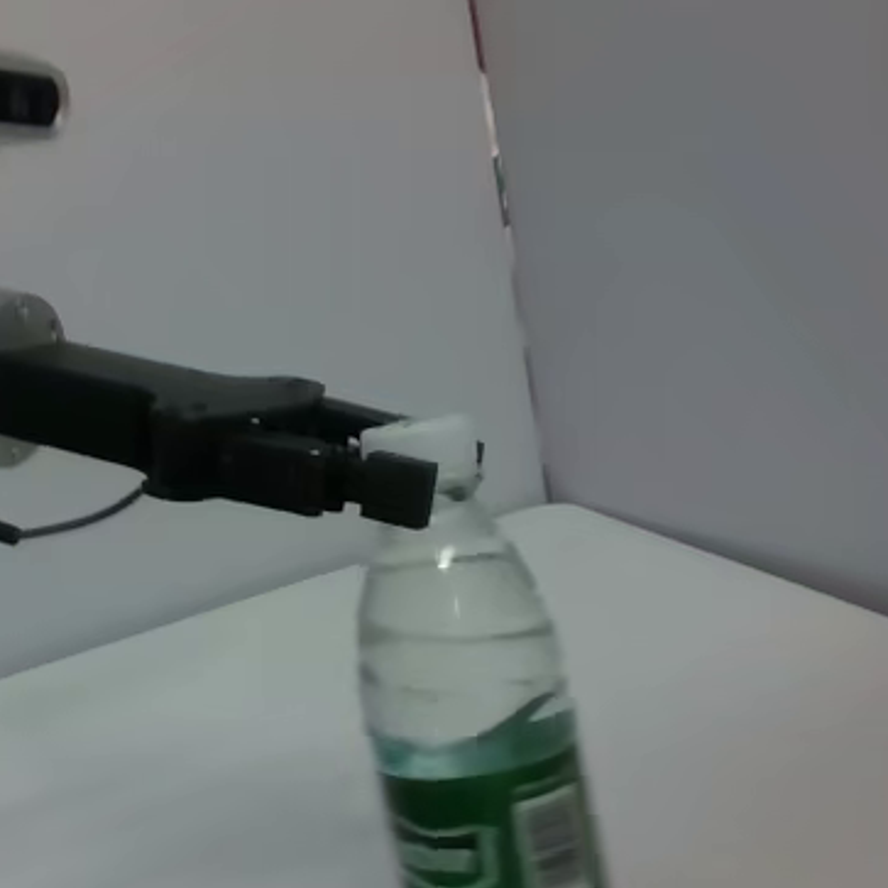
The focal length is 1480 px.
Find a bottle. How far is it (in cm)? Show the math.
Position in the image: (468, 713)
Endpoints: (381, 771), (577, 729)
Span in the image = sqrt((577 - 381)^2 + (771 - 729)^2) = 200 px
True span ≈ 5.8 cm
Depth = focal length * true span / span in the image = 1480 * 5.8 / 200 = 42.9 cm
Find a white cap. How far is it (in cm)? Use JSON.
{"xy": [446, 439], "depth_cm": 41.9}
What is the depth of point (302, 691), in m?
0.793
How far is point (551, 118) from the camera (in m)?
0.866
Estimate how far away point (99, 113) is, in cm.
84.2
